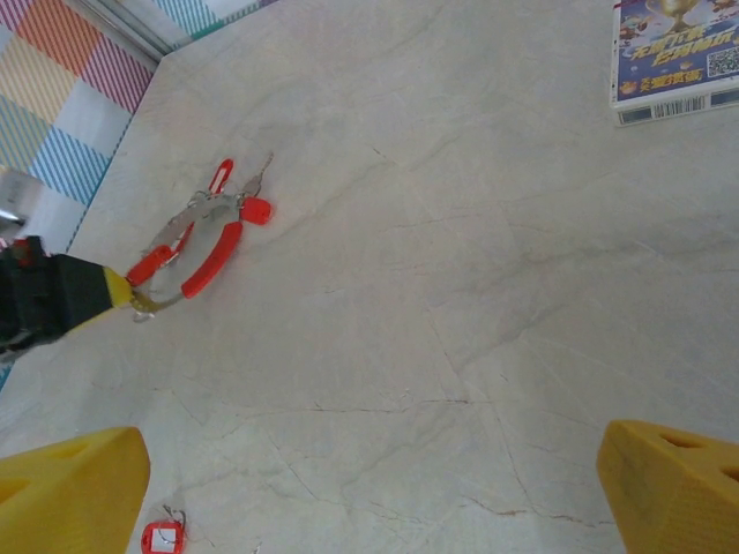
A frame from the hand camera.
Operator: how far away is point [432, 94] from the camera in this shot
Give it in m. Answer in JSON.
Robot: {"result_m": 0.337}
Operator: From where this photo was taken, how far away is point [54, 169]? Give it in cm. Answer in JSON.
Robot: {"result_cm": 67.2}
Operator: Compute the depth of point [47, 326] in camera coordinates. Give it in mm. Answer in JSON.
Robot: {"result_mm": 312}
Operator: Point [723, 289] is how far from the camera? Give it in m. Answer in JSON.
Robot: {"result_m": 0.190}
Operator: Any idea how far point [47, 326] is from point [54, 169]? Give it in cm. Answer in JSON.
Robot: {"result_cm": 47.7}
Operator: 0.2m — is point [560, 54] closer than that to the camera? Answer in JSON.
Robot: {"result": false}
